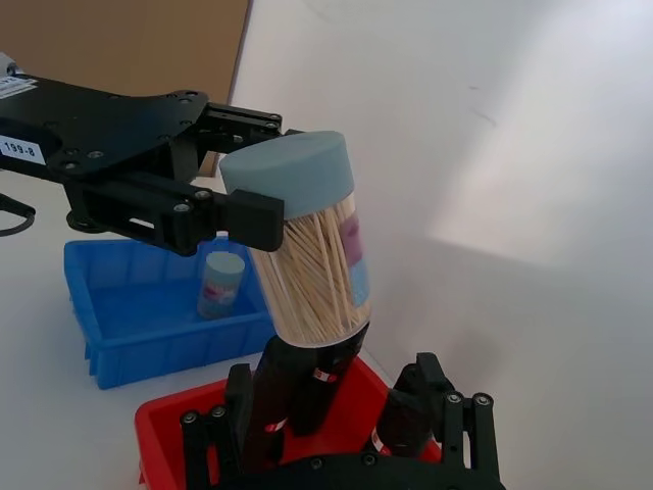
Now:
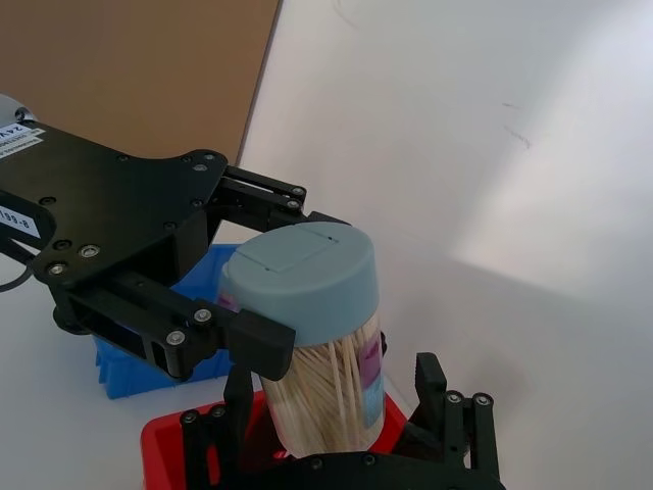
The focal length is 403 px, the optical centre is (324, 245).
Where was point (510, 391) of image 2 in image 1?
[488, 359]
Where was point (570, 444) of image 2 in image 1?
[544, 403]
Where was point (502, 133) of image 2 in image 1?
[469, 114]
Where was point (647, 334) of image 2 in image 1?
[607, 293]
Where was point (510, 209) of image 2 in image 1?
[480, 187]
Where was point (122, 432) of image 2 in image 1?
[116, 420]
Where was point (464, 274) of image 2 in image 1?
[440, 251]
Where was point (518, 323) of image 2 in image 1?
[493, 293]
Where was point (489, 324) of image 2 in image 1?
[465, 297]
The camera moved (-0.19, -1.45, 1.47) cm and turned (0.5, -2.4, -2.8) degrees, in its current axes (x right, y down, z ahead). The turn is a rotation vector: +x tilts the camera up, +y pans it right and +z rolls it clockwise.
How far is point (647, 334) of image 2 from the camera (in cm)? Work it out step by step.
Match in image 1: (607, 293)
Lens distortion: small
Corrected for the turn = (607, 293) rotated by (-0.5, 2.4, 2.8) degrees = (630, 313)
Disparity in y = 313 - 334 = -21 px
Pixels from centre = 313 - 245 = 68 px
Depth = (focal length × move down - pixels from centre × move ahead) / disparity = (403 × (-1.45) - 68 × 1.47) / (-21) = (-584.35 - 99.96) / (-21) = -684.31 / (-21) = 32.6 cm
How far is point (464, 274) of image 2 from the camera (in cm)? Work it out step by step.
Match in image 1: (440, 251)
Lens distortion: small
Corrected for the turn = (440, 251) rotated by (-0.5, 2.4, 2.8) degrees = (458, 261)
Disparity in y = 261 - 274 = -13 px
Pixels from centre = 261 - 245 = 16 px
Depth = (focal length × move down - pixels from centre × move ahead) / disparity = (403 × (-1.45) - 16 × 1.47) / (-13) = (-584.35 - 23.52) / (-13) = -607.87 / (-13) = 46.8 cm
